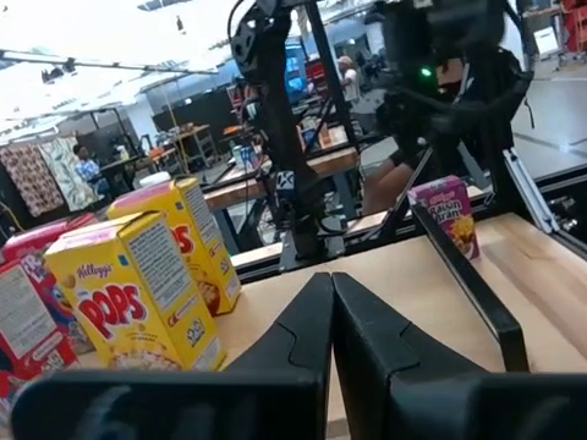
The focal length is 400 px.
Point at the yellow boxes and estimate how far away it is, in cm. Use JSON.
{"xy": [137, 295], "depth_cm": 24.7}
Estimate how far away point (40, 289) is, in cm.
36.0
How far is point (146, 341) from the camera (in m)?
0.261
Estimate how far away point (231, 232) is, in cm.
200.2
